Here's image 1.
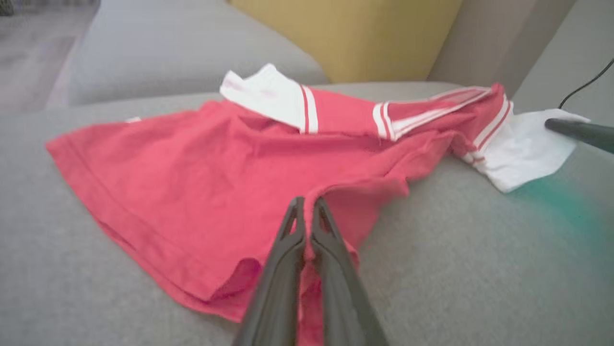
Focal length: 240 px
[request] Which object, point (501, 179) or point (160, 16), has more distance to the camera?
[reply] point (160, 16)
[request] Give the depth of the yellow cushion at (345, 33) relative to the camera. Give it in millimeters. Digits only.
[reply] 586
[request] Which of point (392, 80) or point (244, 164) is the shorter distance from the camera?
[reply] point (244, 164)
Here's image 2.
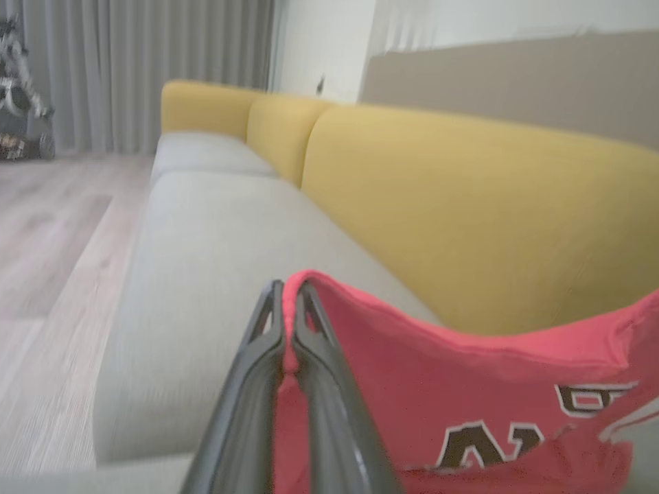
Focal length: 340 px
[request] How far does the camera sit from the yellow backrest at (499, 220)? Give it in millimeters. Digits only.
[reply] 594
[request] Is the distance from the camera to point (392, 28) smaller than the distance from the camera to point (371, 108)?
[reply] No
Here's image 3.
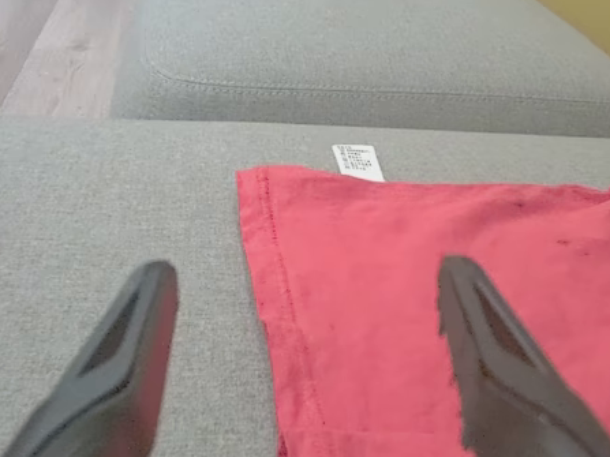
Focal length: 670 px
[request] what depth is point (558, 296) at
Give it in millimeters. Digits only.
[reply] 306
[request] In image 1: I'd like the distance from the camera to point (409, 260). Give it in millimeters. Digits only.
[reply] 166
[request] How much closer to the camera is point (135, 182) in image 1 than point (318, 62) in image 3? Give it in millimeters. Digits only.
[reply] 469
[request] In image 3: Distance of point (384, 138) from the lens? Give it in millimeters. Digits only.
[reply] 463
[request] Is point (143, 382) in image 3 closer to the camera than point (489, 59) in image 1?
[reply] Yes
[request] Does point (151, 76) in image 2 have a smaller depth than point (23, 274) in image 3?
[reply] No
